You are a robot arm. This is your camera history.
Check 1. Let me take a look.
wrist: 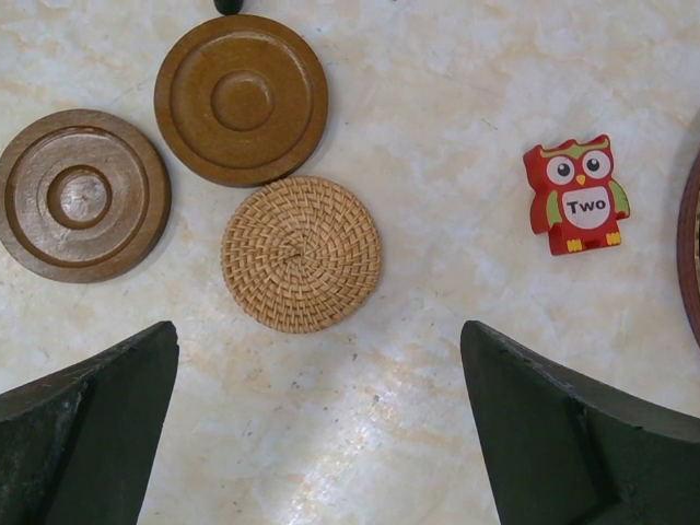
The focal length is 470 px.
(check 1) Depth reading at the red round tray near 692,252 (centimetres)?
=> Approximately 28.9 cm
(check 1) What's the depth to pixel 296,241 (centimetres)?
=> Approximately 29.7 cm
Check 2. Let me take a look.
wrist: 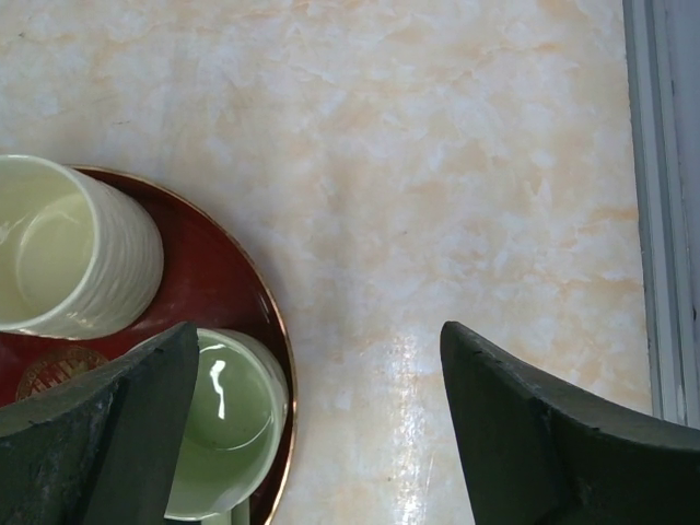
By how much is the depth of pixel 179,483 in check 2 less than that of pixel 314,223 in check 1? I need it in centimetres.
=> 6.6 cm
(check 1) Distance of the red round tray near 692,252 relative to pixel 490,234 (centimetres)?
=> Approximately 11.8 cm
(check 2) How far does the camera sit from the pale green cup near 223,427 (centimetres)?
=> Approximately 29.7 cm
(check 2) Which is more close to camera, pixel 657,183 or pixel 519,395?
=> Pixel 519,395
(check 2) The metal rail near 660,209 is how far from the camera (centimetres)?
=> Approximately 34.0 cm
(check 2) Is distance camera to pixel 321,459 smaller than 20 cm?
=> Nope
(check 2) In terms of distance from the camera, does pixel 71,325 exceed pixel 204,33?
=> Nope
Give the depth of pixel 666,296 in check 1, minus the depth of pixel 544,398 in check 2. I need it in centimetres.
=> 22.6 cm
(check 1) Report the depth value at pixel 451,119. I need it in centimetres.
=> Approximately 31.4 cm
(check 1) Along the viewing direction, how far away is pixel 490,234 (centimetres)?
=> Approximately 30.9 cm
